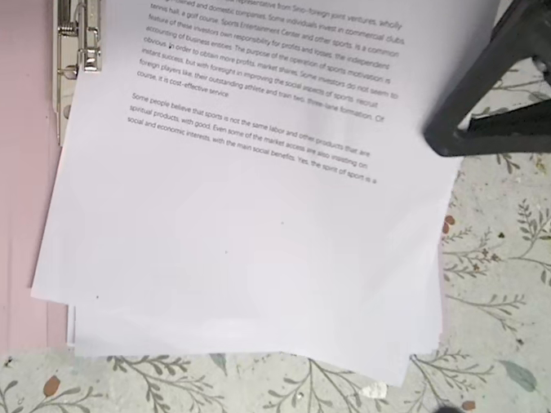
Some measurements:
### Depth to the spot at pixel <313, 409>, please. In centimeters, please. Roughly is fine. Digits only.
35

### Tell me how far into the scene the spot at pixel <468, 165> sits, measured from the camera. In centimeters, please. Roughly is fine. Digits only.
37

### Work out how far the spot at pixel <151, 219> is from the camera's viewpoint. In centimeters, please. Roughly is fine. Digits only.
31

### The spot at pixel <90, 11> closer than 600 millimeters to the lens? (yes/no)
Yes.

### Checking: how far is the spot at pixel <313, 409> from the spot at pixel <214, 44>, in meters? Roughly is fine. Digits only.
0.21

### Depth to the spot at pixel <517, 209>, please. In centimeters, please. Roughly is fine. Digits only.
38

